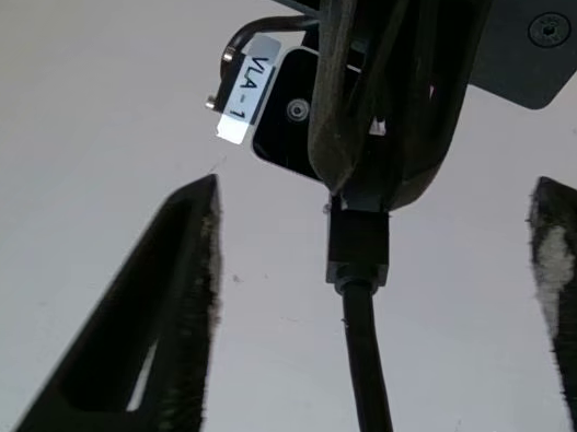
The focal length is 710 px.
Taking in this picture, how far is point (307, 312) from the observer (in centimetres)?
58.3

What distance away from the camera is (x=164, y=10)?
65.3cm

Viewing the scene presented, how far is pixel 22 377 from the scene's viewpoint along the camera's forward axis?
518 mm

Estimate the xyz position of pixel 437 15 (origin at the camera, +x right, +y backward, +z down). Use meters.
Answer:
(0.033, -0.156, -0.044)

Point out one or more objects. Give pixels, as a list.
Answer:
- ethernet cable (370, 397)

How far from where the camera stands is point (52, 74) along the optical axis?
609 millimetres

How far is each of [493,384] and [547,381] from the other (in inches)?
2.17

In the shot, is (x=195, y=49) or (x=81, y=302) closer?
(x=81, y=302)

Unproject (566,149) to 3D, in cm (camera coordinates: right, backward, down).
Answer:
(27.6, -69.9, -6.6)

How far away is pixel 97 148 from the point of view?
59.4 centimetres

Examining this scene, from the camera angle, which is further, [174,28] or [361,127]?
[174,28]

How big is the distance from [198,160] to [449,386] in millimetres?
285

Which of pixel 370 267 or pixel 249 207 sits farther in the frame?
pixel 249 207

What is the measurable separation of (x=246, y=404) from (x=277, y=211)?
0.533 ft

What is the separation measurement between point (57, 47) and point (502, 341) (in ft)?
1.511

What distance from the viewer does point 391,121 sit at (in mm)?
143

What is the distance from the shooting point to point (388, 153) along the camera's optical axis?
140mm

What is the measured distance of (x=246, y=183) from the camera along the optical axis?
0.612 m
